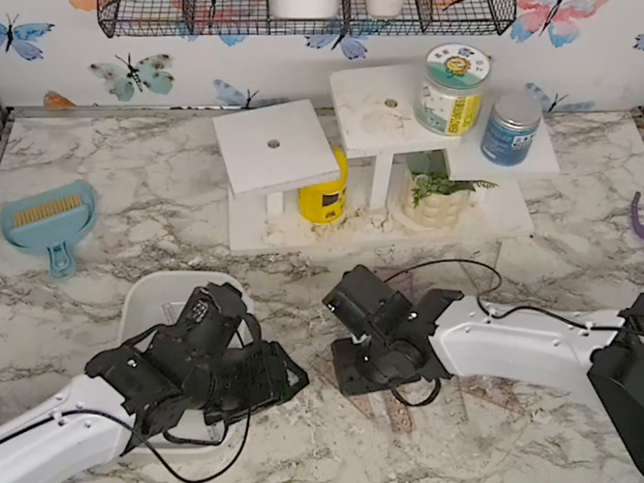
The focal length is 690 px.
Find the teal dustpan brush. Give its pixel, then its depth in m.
(50, 220), 1.068 m
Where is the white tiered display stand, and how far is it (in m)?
(368, 175), 1.030 m
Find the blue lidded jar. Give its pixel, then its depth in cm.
(514, 118), 89.4 cm
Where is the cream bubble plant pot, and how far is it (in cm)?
(436, 201), 100.4 cm
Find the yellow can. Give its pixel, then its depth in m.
(322, 203), 1.019 m
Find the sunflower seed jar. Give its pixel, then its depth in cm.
(450, 105), 84.5 cm
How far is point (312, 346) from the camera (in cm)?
95.6
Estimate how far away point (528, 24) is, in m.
1.14
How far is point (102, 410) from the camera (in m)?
0.55
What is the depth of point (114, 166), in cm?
116.1
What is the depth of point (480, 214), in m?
1.08
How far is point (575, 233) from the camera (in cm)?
107.6
